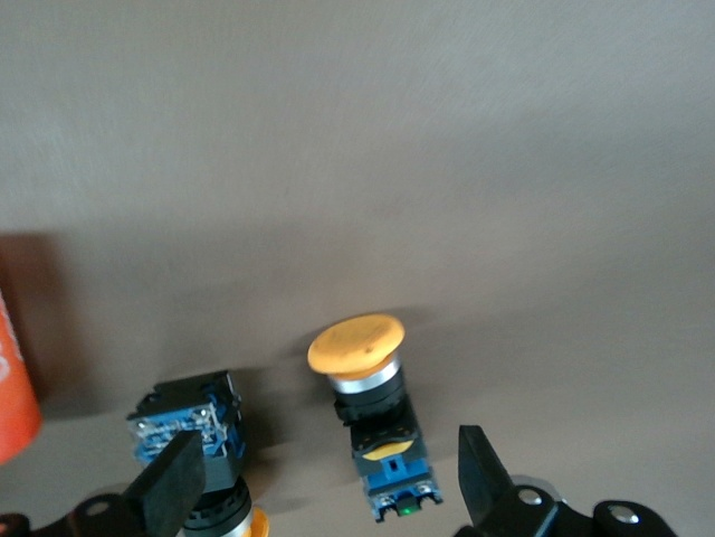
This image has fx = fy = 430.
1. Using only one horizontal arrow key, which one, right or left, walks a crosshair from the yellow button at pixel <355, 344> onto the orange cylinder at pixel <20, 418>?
Left.
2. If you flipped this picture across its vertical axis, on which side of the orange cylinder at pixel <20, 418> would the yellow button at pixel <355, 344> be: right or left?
Left.
